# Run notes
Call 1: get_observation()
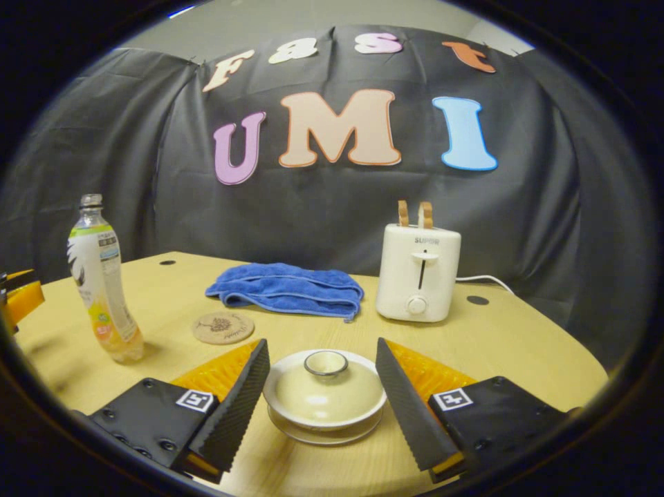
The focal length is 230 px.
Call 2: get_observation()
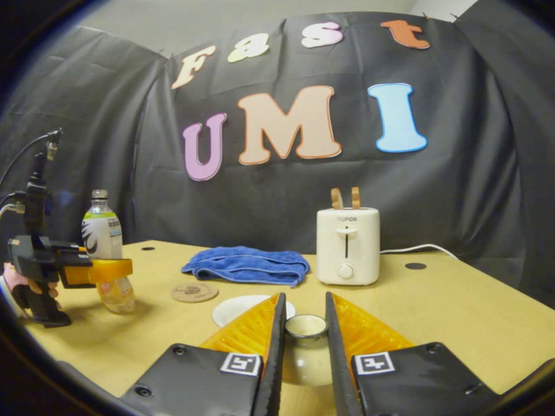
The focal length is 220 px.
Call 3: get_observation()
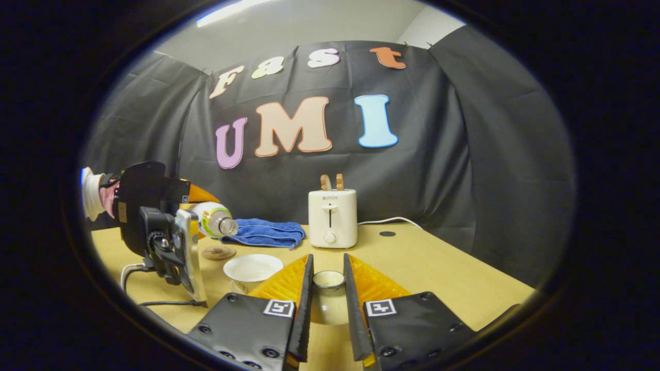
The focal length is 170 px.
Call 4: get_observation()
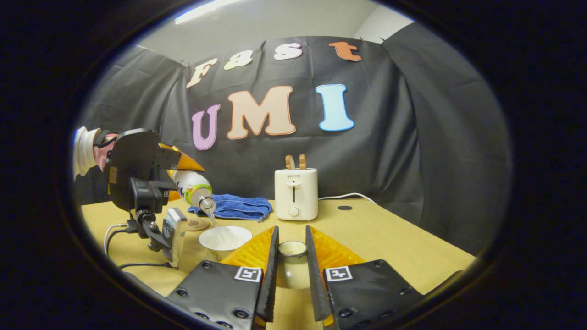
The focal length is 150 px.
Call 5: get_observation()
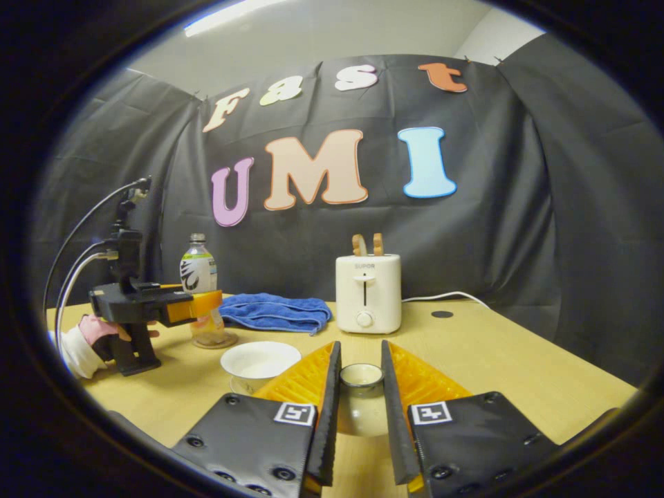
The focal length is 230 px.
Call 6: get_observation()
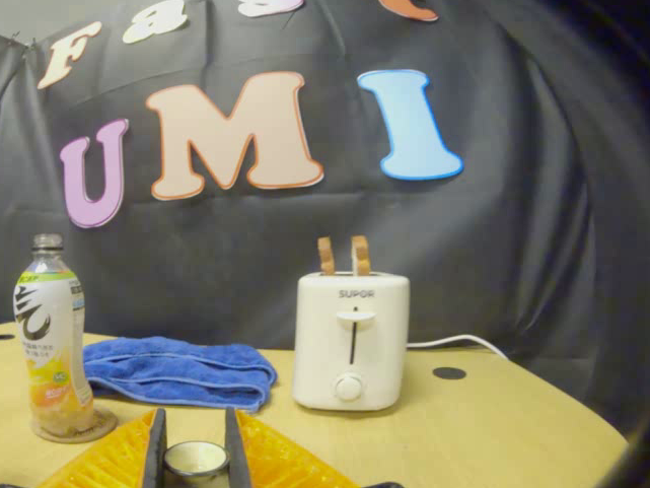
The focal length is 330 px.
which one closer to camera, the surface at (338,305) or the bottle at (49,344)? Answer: bottle at (49,344)
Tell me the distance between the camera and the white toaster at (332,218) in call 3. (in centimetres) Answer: 42.3
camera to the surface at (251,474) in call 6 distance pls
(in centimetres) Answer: 7.8
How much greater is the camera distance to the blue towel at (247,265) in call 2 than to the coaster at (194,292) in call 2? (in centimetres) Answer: 11.6
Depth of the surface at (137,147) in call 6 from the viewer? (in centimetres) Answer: 70.0
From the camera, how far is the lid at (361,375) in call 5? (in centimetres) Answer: 11.1
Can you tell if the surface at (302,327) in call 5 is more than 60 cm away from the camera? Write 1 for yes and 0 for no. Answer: 0
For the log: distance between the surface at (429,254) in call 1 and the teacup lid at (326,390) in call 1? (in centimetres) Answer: 27.3
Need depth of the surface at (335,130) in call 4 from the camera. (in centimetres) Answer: 69.7
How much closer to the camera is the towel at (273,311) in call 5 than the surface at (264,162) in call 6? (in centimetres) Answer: 20.9
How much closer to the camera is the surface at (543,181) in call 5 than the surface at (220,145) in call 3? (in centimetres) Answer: 38.9
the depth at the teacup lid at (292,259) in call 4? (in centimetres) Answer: 10.3
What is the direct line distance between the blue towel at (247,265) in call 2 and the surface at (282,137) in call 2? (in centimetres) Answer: 55.1
